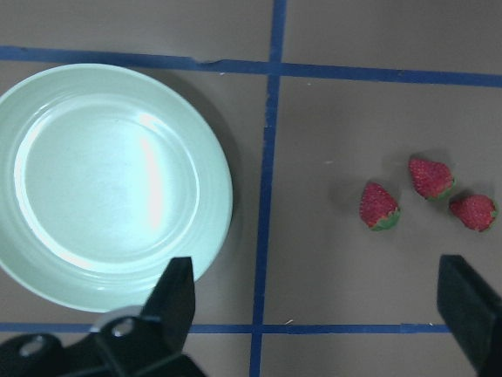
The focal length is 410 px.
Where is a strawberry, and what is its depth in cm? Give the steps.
Location: (380, 211)
Edge pixels: (362, 194), (394, 225)
Size in the image = √((394 − 362)² + (225 − 194)²) = 45 px
True size ≈ 3.5 cm
Distance from the camera = focal length × true size / size in the image = 410 × 3.5 / 45 = 31.9 cm
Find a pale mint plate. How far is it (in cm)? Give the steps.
Location: (115, 175)
Edge pixels: (115, 66), (115, 307)
Size in the image = 307 − 66 = 241 px
True size ≈ 19.1 cm
Distance from the camera = focal length × true size / size in the image = 410 × 19.1 / 241 = 32.5 cm
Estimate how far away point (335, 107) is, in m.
0.325
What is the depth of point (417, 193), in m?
0.351
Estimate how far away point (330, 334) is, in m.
0.386
